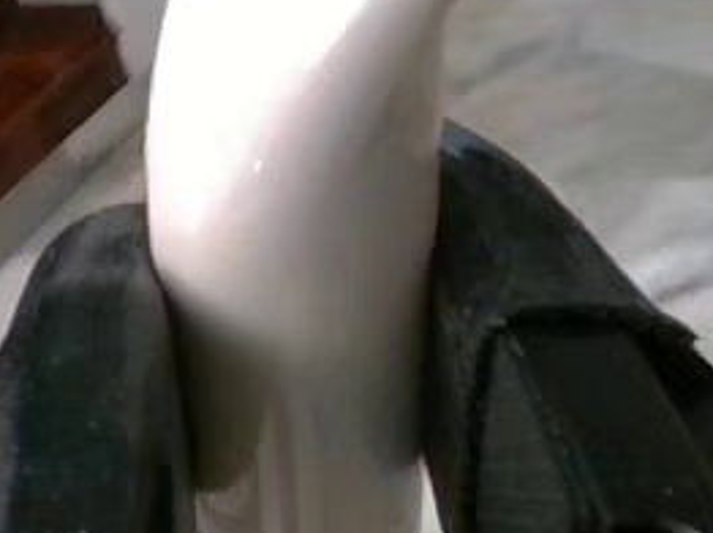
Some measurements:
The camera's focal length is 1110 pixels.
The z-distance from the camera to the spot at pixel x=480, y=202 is 8.0 centimetres.
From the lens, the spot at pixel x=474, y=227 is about 7.8 centimetres away.
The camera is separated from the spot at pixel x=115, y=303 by 7.0 centimetres.
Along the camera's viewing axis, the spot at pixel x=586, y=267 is 7.5 centimetres out.
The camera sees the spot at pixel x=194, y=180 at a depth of 7.0 centimetres.
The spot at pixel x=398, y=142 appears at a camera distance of 6.8 centimetres.
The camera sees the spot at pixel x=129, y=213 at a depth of 8.2 centimetres.
